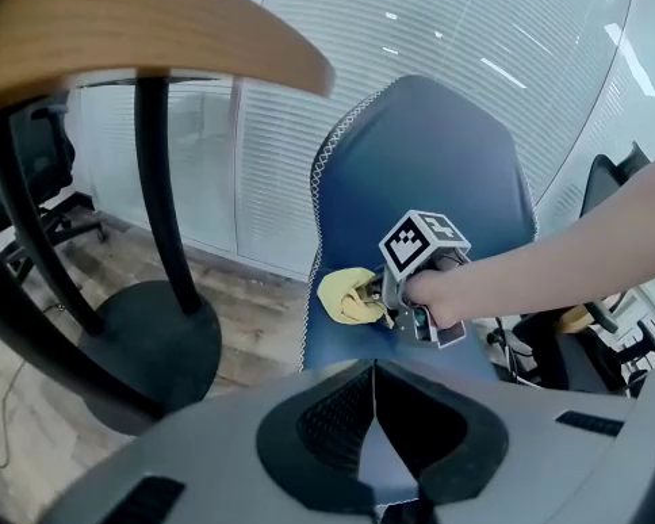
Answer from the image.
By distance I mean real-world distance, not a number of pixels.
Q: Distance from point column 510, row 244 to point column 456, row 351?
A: 24.5 cm
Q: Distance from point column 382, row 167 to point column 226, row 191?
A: 67.9 cm
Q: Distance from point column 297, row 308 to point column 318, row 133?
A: 63.7 cm
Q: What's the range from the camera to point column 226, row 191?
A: 75.3 cm
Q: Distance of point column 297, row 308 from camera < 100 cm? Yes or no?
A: yes
